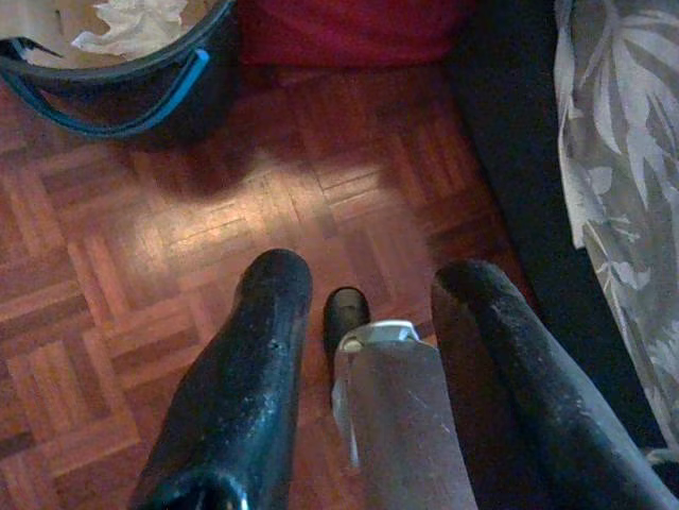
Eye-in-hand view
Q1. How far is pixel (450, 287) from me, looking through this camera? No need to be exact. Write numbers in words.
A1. Four inches

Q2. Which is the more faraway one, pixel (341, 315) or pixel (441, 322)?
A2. Pixel (341, 315)

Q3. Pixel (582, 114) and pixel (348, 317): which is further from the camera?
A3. Pixel (348, 317)

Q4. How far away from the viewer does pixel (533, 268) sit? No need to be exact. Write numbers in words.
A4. Twenty-six inches

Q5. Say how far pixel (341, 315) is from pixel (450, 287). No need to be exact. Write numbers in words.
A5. Twenty-one inches

